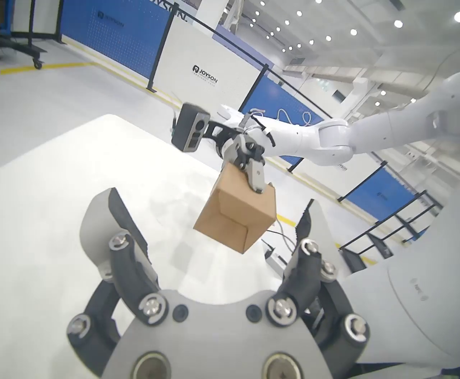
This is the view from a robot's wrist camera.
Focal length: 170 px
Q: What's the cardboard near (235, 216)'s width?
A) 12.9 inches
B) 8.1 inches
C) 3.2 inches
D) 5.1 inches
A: C
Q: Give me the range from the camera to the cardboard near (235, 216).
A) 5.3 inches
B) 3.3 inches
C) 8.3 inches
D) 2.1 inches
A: C
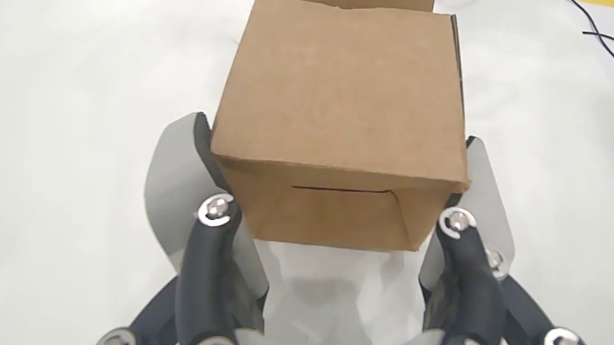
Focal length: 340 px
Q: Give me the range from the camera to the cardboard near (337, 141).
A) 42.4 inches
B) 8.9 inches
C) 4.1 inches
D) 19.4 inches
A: C
